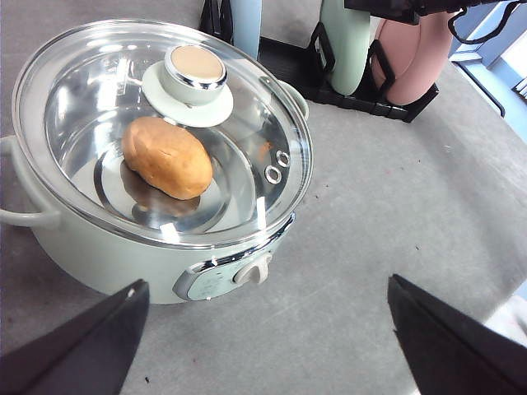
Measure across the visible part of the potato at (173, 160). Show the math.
Physical span: about 8.9 cm
Edge pixels: (124, 133), (211, 181)
Span in pixels = sqrt((211 - 124)^2 + (181 - 133)^2) = 99 px
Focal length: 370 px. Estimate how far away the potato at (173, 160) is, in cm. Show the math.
Distance from the camera = focal length * physical span / span in pixels = 370 * 8.9 / 99 = 33.3 cm
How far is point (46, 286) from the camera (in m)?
0.34
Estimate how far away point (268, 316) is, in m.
0.40
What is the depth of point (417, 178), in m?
0.64
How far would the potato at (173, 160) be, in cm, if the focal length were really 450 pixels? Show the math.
Distance from the camera = focal length * physical span / span in pixels = 450 * 8.9 / 99 = 40.5 cm
